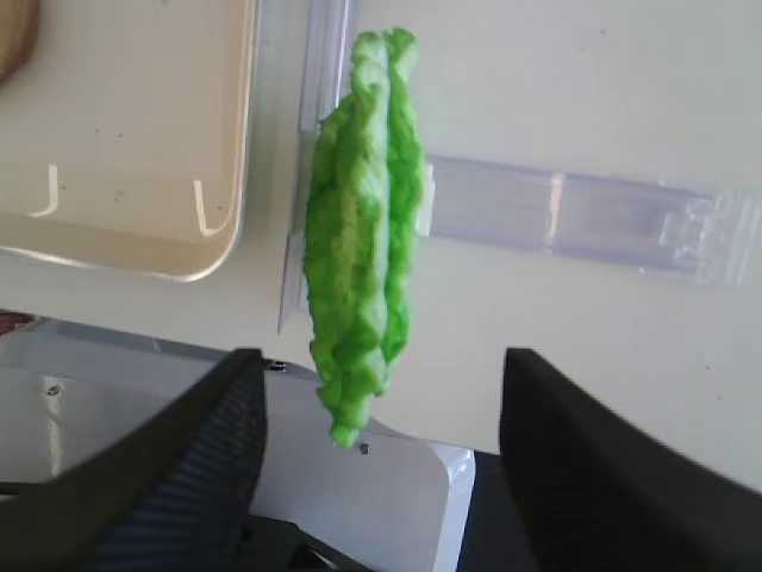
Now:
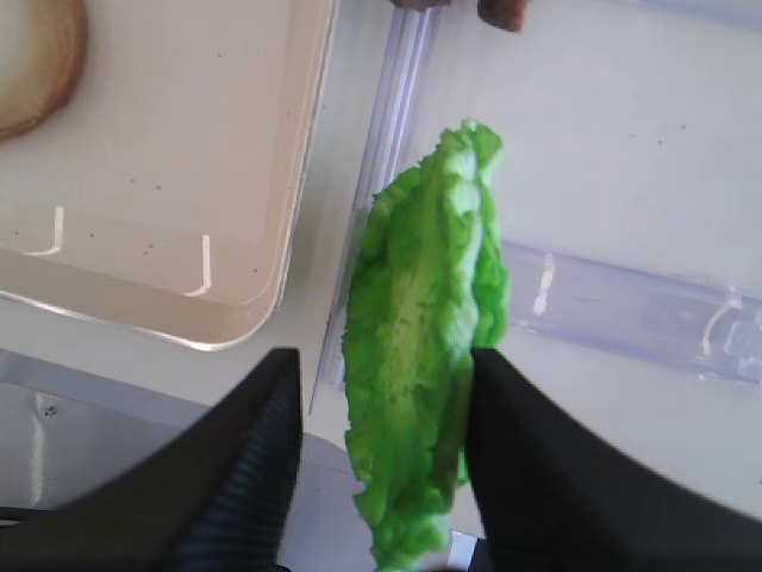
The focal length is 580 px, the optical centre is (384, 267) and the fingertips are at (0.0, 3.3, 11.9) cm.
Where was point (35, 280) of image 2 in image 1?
[36, 237]
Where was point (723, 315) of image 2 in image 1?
[656, 209]
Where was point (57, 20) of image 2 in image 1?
out of view
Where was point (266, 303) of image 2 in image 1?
[231, 232]
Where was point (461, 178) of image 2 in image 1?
[369, 59]
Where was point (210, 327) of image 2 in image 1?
[185, 261]
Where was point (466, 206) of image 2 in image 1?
[372, 80]
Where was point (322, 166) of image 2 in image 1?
[269, 97]
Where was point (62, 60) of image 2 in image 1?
[16, 15]
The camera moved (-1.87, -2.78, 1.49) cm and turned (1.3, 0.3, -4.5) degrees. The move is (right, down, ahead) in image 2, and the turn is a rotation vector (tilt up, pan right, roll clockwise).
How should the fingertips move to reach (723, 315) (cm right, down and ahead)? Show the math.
Match in image 1: (656, 209)
Lens distortion: small
Corrected for the turn = (656, 209) rotated by (-1.3, -0.3, 4.5) degrees = (655, 244)
Disparity in y = 244 - 315 = -71 px
Pixels from centre = 244 - 267 = -23 px
Depth = (focal length * move down - pixels from centre * move ahead) / disparity = (580 * (-2.78) - (-23) * 1.49) / (-71) = (-1612.4 - (-34.27)) / (-71) = -1578.13 / (-71) = 22.2 cm
Right of the camera = (x - centre x) * depth / focal length = (723 - 384) * 22.2 / 580 = 13.0 cm
Down from the camera = (y - centre y) * depth / focal length = (315 - 267) * 22.2 / 580 = 1.8 cm
From the fingertips = (right, down, depth) - fingertips = (13.0, 1.8, 22.2) - (0.0, 3.3, 11.9) = (13.0, -1.5, 10.3) cm
Is that point where the fingertips would close? no
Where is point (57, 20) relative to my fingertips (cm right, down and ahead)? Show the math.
Match in image 1: out of view, so can't triangulate
Estimated depth ≈ 21.8 cm
Right of the camera = (x - centre x) * depth / focal length = (57 - 384) * 21.8 / 580 = -12.3 cm
Down from the camera = (y - centre y) * depth / focal length = (20 - 267) * 21.8 / 580 = -9.3 cm
From the fingertips = (right, down, depth) - fingertips = (-12.3, -9.3, 21.8) - (0.0, 3.3, 11.9) = (-12.3, -12.6, 9.9) cm
Is that point where the fingertips would close? no
